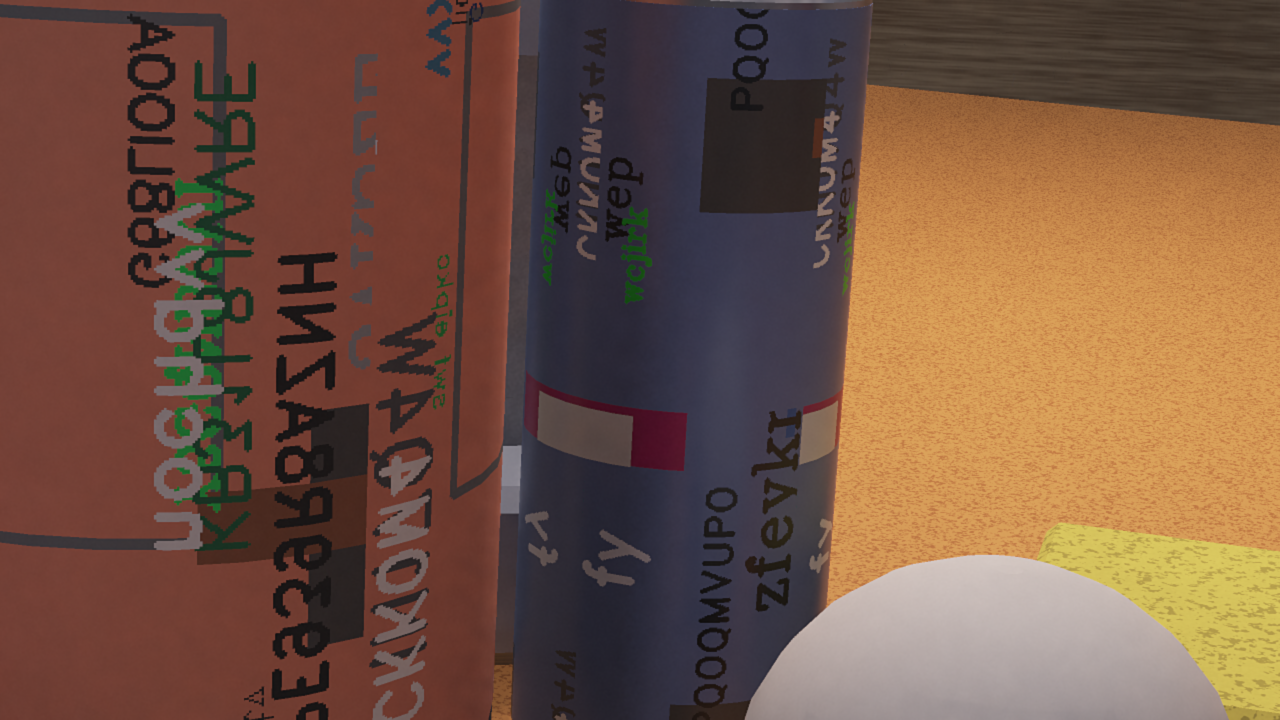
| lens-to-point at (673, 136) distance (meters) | 0.335 |
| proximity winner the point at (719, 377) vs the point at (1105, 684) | point at (1105, 684) |
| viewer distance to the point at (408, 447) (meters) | 0.257 |
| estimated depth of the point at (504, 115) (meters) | 0.267 |
